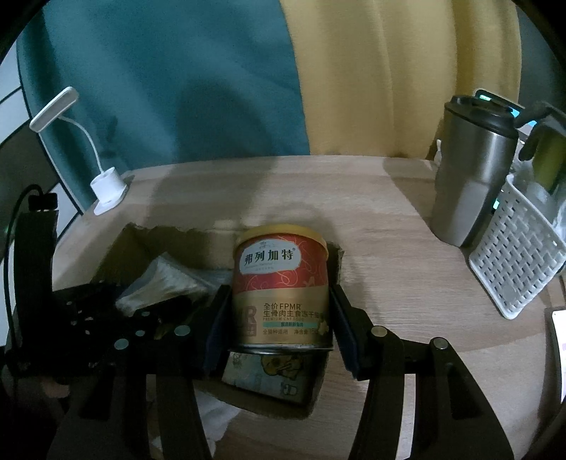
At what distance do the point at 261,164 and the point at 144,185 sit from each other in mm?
309

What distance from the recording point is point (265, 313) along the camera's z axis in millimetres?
88

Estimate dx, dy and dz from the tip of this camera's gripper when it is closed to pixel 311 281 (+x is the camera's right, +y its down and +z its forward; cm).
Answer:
(1.4, -1.3, -3.0)

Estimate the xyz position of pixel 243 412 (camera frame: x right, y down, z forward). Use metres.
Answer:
(-0.031, 0.153, 0.134)

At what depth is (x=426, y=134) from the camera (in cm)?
31.9

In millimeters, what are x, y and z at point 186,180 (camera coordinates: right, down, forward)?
(-202, -110, 433)

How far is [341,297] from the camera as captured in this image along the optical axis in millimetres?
101

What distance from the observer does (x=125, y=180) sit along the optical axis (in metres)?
0.528

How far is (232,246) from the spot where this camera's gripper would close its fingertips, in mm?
80

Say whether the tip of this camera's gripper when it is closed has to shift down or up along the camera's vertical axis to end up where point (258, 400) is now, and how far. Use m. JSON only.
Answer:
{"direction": "down", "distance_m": 0.079}

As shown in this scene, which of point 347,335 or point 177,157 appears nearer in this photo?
point 347,335

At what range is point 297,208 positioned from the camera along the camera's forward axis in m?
0.306

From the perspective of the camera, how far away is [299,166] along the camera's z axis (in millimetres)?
389

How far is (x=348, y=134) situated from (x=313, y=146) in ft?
0.241

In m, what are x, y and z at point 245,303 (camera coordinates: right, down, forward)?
(-0.015, 0.033, 0.095)

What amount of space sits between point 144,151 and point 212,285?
1.672 ft

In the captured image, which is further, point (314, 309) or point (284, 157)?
point (284, 157)

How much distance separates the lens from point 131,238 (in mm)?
239

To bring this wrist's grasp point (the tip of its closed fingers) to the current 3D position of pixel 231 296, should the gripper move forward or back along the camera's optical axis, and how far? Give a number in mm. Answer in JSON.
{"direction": "back", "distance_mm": 22}

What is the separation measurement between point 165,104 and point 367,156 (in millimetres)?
440

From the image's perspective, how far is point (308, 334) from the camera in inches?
3.37

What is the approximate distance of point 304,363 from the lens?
13.5 cm

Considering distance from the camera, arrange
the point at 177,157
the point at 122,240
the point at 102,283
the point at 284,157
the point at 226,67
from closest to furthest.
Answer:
the point at 102,283 → the point at 122,240 → the point at 226,67 → the point at 284,157 → the point at 177,157

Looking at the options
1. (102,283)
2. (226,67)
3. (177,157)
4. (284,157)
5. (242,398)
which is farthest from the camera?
(177,157)

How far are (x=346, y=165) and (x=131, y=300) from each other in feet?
1.243

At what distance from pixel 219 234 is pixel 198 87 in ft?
1.081

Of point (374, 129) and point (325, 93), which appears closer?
point (325, 93)
